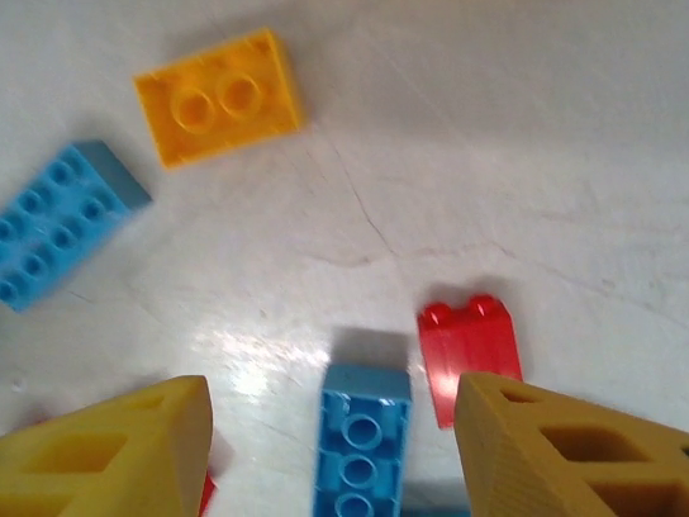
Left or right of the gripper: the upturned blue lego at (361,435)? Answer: right
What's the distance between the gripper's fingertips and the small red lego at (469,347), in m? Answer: roughly 0.091 meters
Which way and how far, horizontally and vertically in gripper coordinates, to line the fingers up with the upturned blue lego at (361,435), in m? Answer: 0.012 meters to the right, 0.074 meters down
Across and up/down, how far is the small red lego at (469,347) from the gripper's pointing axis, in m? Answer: 0.048 meters to the right, 0.043 meters down
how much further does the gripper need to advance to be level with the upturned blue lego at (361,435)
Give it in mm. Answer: roughly 55 millimeters
